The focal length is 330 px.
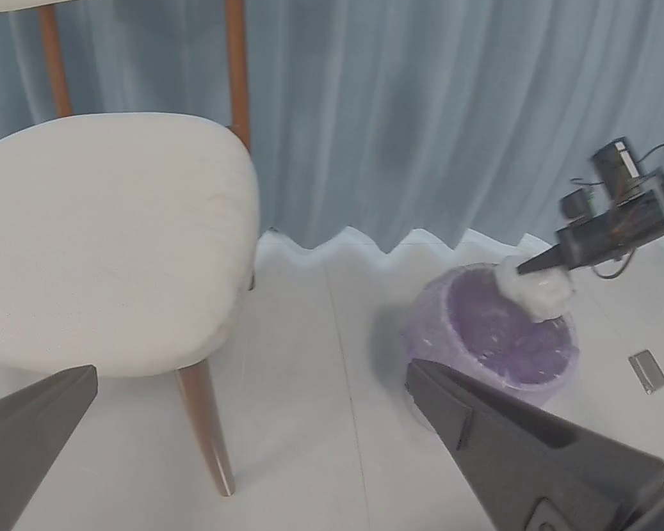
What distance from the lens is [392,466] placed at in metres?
0.549

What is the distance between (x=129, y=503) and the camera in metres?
0.411

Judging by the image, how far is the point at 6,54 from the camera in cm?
34.6

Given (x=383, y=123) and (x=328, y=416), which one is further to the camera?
(x=383, y=123)

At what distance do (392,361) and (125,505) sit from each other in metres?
0.555

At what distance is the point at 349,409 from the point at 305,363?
0.126 m

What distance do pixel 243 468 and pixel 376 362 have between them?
33.2 cm

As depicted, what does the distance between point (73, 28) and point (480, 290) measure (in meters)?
0.868

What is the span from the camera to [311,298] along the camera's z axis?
80.0 centimetres

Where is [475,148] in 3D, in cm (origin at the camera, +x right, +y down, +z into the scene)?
(35.4, -26.5, 76.3)

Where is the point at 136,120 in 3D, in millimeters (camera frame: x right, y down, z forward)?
(-249, -186, 353)

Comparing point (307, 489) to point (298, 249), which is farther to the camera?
point (298, 249)

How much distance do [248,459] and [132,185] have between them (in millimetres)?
477

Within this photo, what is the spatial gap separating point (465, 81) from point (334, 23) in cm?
33.9

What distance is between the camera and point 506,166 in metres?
0.834

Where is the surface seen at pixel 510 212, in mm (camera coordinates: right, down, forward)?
(516, -135, 924)

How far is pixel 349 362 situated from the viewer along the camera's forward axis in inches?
27.28

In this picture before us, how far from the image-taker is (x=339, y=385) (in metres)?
0.652

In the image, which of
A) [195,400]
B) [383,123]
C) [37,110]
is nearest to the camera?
[195,400]

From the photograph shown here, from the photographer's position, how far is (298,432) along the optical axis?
0.569m

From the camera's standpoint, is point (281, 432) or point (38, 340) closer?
point (38, 340)

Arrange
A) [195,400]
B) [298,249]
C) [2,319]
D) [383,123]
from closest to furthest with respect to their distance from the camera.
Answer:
[2,319]
[195,400]
[383,123]
[298,249]

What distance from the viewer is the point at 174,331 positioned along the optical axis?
0.194 m
